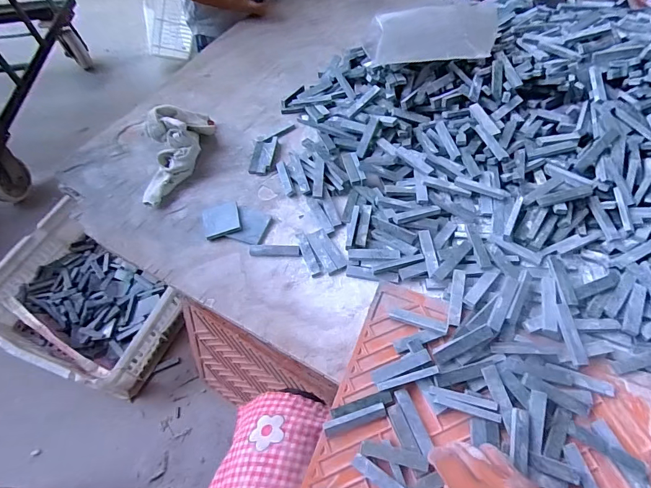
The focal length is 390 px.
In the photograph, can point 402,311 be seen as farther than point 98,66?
No

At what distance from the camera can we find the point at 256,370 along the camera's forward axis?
0.663m

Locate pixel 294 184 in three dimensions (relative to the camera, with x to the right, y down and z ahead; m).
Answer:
(-0.043, -0.083, 0.538)

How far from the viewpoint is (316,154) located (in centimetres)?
56.2

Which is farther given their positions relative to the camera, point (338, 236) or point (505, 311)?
point (338, 236)

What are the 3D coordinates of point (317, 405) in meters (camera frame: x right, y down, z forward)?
(-0.010, 0.192, 0.457)

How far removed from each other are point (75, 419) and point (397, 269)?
0.717 meters

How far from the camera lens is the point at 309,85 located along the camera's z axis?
646 millimetres

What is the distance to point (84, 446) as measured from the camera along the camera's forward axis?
74.0cm

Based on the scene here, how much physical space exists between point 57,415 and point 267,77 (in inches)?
29.60

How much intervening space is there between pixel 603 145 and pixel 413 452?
0.437m

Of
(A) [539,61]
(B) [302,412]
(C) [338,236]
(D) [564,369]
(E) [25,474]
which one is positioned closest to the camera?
(D) [564,369]

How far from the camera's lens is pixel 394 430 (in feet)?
1.256

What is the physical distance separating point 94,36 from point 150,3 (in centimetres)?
22.1

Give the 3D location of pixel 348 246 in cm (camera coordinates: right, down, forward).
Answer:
(2.9, 0.3, 47.8)

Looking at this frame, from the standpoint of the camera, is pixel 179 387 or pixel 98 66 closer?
pixel 179 387

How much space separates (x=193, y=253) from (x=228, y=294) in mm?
74

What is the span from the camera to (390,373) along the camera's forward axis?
0.401 m

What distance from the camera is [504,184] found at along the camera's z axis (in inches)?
19.87

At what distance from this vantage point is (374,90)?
0.574 meters

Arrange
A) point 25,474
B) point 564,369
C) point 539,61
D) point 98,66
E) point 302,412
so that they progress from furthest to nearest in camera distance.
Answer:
point 98,66
point 25,474
point 539,61
point 302,412
point 564,369

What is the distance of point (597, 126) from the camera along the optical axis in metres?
0.518

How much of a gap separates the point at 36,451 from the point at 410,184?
2.661 ft
